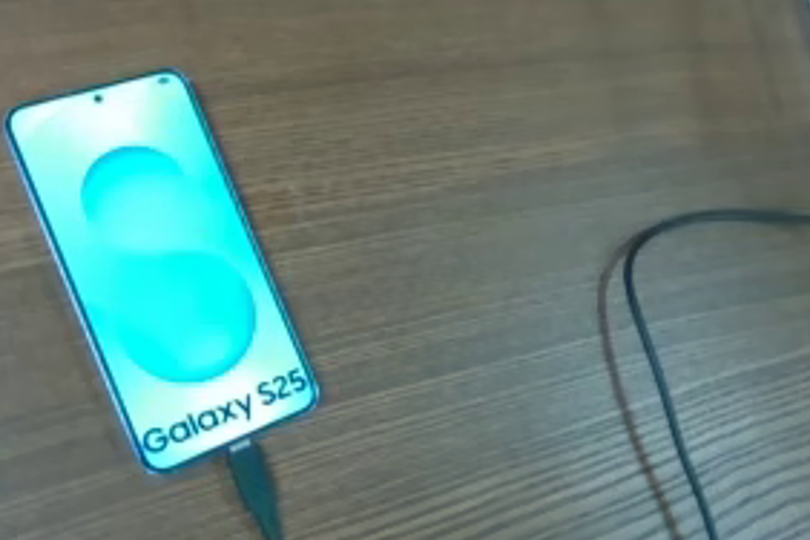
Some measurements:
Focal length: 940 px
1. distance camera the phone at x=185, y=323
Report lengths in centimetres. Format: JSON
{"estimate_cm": 34.6}
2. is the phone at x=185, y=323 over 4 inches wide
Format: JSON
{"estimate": false}
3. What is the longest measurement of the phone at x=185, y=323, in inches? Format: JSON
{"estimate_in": 5.6}
